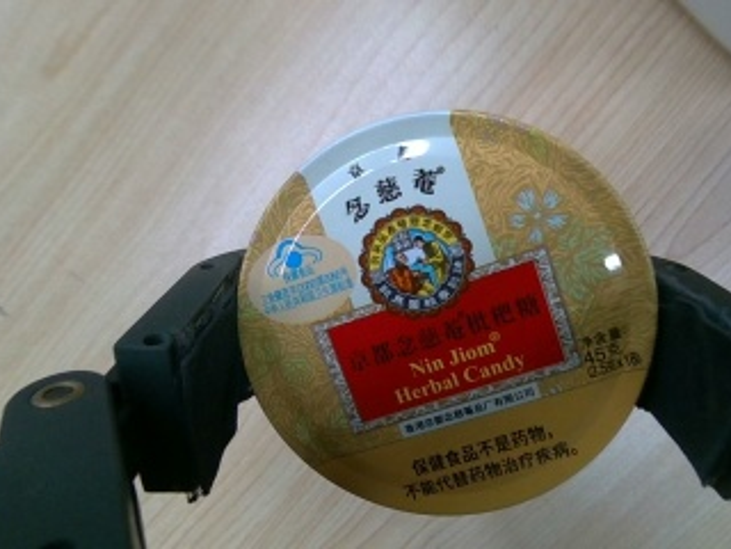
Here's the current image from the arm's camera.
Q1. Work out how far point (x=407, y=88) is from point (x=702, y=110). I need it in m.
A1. 0.101 m

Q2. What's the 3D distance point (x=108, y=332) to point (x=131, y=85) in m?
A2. 0.098 m

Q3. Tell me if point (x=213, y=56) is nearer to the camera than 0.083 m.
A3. no

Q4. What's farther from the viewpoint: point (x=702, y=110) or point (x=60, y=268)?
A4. point (x=60, y=268)

